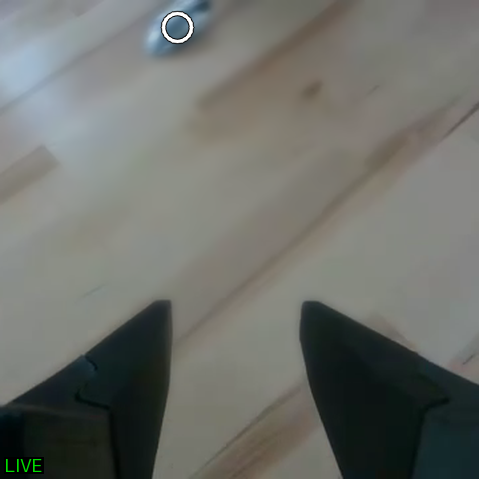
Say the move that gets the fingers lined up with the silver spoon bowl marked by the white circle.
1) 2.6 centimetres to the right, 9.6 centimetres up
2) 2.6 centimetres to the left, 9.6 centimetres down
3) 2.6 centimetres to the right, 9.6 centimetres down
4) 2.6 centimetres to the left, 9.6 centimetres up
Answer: 4
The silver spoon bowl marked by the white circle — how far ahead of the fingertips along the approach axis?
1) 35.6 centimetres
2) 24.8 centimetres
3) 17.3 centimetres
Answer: 2
